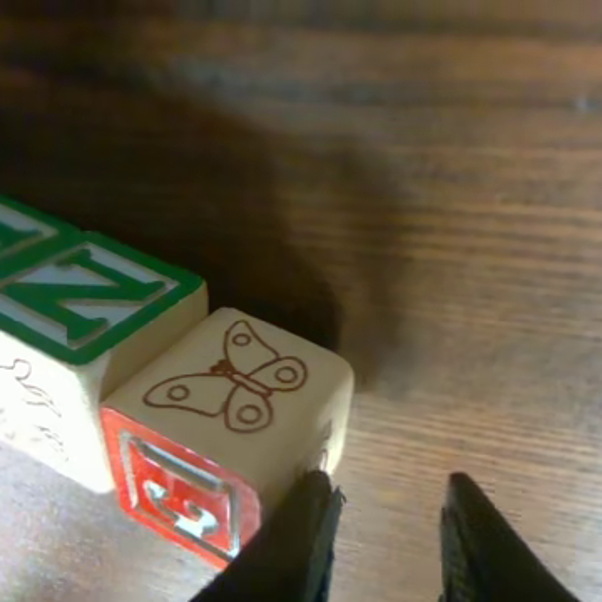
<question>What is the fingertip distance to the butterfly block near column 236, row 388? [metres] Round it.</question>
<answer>The fingertips are 0.03 m from the butterfly block near column 236, row 388.</answer>
